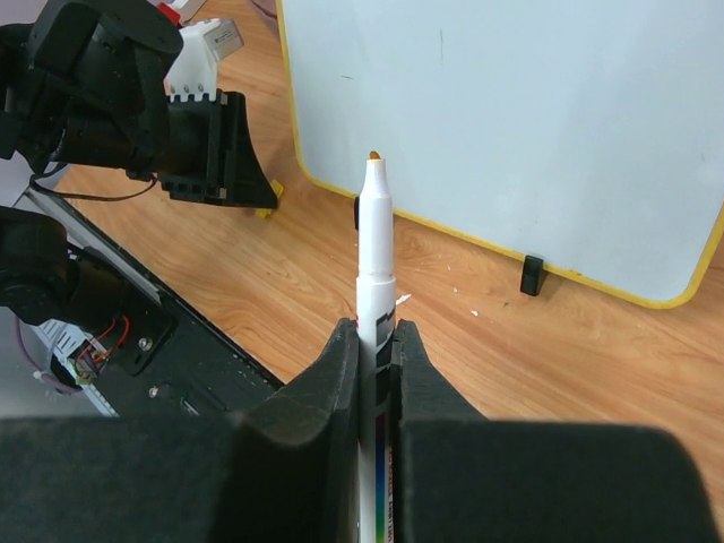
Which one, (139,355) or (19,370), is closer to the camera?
(139,355)

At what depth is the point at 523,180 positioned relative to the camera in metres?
0.32

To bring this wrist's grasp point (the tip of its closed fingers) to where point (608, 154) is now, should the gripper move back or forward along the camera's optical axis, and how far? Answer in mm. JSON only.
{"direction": "forward", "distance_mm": 127}

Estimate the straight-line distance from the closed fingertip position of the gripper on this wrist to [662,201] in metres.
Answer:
0.21

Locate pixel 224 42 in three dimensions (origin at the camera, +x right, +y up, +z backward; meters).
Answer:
(-0.116, 0.194, -0.419)

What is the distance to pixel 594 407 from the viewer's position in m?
0.32

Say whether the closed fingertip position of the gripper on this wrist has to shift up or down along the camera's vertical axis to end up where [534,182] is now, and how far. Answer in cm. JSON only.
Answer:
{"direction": "up", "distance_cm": 7.8}

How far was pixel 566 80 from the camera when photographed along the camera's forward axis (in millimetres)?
272

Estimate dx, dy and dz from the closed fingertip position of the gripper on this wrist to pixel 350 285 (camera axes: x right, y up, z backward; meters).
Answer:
(-0.016, 0.006, -0.293)

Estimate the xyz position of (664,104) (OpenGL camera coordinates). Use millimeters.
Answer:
(161, 89, -244)

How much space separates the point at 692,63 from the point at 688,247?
0.340ft

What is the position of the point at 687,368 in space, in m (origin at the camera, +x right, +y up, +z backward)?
(0.216, -0.064, -0.305)

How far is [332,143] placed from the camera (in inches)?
16.75

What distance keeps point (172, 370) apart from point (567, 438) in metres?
0.51

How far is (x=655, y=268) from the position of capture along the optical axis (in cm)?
29.1

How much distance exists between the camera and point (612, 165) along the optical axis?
0.28 m

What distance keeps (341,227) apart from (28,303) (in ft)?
0.93

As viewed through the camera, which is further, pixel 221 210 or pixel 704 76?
pixel 221 210

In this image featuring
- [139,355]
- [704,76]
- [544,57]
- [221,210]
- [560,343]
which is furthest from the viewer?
[221,210]

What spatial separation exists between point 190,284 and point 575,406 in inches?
15.46

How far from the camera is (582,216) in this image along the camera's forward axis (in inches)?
12.07

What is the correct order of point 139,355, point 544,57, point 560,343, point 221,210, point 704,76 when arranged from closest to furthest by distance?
point 704,76 < point 544,57 < point 560,343 < point 139,355 < point 221,210

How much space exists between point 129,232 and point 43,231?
0.14 meters

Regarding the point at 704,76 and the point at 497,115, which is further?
the point at 497,115

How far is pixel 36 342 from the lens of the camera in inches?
23.46

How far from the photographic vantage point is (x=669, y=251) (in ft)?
0.92

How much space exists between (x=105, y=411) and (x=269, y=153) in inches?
12.46
